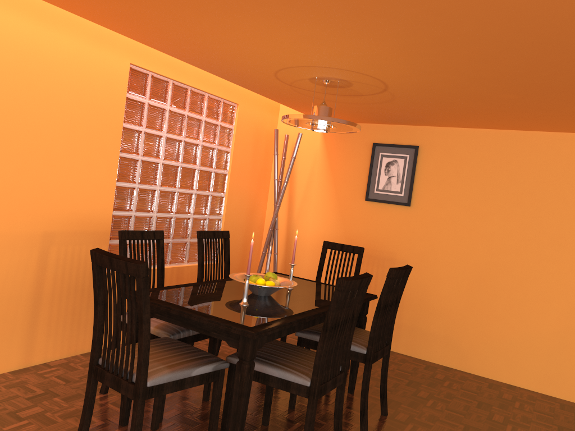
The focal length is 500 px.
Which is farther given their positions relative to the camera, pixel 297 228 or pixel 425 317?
pixel 297 228

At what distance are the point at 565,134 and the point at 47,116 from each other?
311 centimetres

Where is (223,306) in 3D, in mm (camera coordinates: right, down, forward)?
(-269, 382, 2085)

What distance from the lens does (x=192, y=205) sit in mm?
3563

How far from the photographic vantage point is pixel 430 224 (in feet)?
12.0

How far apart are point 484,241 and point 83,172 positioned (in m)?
2.64

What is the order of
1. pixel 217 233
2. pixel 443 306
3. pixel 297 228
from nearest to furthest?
pixel 217 233 < pixel 443 306 < pixel 297 228

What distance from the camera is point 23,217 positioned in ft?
8.12

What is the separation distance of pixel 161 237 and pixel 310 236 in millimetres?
1764

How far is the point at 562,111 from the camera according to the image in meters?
2.68

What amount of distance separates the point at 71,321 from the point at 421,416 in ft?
6.55

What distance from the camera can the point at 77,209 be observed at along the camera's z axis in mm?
2740

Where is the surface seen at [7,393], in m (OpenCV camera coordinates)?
(-1.29, 0.82, 2.29)

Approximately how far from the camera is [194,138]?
11.4 ft

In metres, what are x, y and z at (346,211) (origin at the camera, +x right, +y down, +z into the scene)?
(0.47, -0.03, 4.01)

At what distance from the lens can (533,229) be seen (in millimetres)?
3325

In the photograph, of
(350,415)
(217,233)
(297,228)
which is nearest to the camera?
(350,415)

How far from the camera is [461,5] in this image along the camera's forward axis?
1.51 meters

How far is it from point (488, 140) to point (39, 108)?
2.82 meters

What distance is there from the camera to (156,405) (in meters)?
2.12

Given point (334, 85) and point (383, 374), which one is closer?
point (383, 374)

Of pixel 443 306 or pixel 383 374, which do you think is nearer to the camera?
pixel 383 374

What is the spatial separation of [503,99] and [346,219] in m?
1.68
